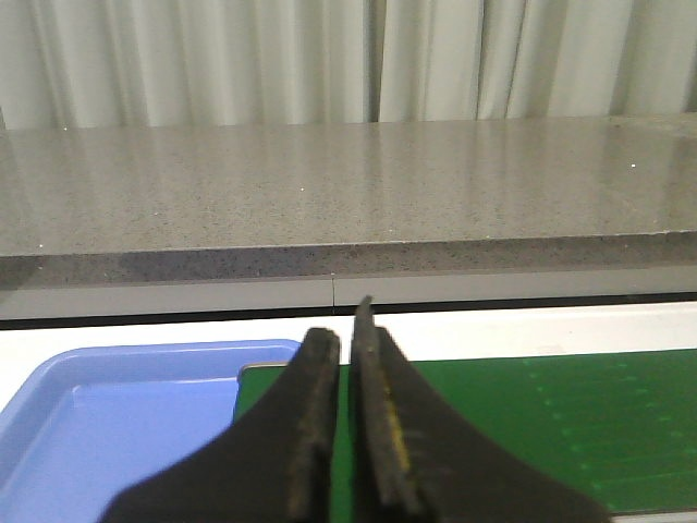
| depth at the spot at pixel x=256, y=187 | 782mm. |
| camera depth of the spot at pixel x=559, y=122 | 1139mm. |
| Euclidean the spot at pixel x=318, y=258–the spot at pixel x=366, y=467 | 521mm. |
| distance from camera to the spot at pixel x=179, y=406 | 498mm. |
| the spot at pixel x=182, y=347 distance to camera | 532mm. |
